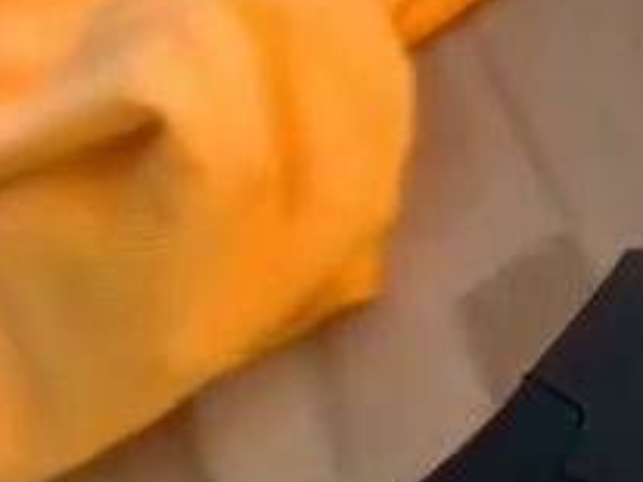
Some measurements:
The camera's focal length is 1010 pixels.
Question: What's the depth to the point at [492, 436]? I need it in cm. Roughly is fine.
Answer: 7 cm

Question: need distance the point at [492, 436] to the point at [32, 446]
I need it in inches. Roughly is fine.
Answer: 10 in

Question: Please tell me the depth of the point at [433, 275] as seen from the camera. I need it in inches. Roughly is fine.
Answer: 11 in

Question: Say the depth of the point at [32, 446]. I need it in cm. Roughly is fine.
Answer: 31 cm

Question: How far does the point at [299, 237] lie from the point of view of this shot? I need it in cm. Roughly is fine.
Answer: 28 cm

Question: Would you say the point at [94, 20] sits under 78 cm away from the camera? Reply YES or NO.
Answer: YES

